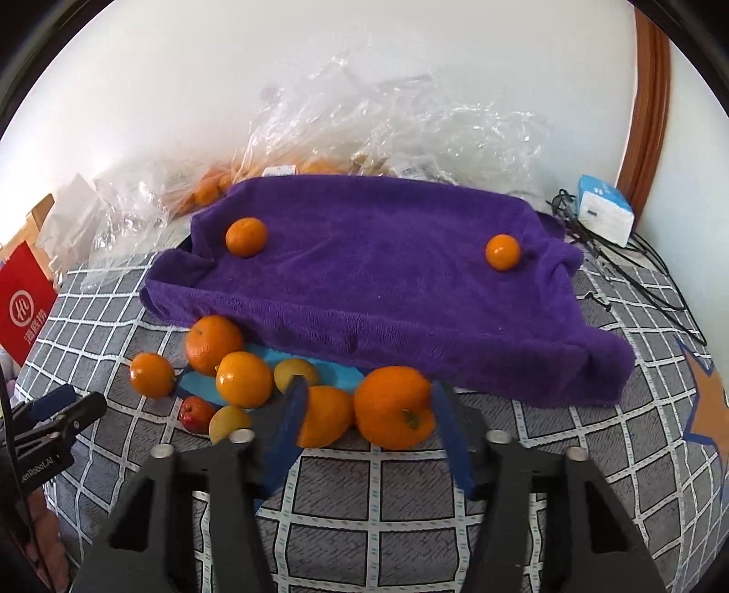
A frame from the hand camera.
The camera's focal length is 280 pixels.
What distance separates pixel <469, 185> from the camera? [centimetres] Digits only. 30.0
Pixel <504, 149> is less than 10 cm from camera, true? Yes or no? no
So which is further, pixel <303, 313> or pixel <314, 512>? pixel <303, 313>
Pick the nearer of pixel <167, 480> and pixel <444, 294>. pixel <167, 480>
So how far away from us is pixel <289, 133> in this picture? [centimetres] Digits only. 33.1
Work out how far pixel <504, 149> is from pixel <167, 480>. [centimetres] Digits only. 43.5
